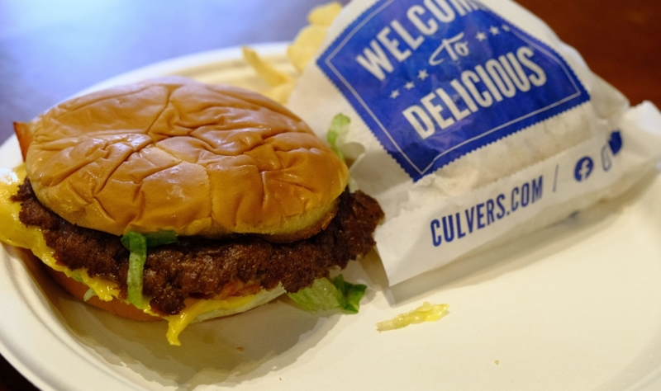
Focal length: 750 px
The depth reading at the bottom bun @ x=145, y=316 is 251 mm.
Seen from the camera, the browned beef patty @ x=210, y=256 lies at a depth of 236 mm.
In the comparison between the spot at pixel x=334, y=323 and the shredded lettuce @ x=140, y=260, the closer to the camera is the shredded lettuce @ x=140, y=260.
